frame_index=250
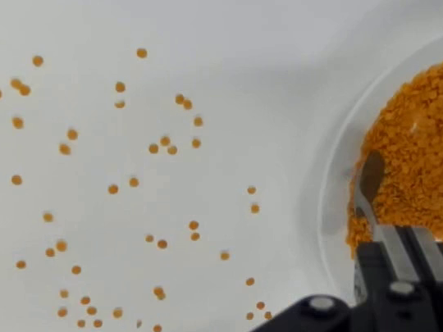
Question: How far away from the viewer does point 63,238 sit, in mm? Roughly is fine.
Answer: The camera is 275 mm from point 63,238.

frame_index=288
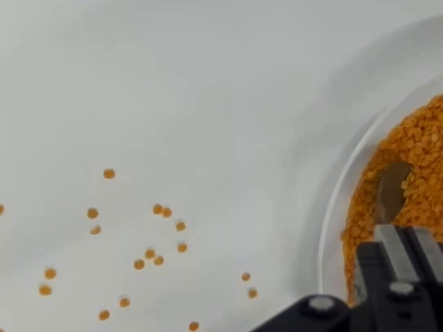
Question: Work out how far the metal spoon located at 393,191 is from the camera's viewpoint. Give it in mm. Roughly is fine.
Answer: I'd estimate 272 mm.

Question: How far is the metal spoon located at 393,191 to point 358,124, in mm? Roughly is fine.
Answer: approx 38 mm

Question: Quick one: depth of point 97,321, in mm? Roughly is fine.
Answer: I'd estimate 252 mm.

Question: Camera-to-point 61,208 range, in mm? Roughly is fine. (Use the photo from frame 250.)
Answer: Roughly 271 mm.

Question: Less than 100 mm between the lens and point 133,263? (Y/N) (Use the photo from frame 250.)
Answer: N.

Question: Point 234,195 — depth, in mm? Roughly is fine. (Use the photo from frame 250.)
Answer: Point 234,195 sits about 284 mm away.

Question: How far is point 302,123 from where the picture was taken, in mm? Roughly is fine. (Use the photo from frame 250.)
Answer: 279 mm from the camera.

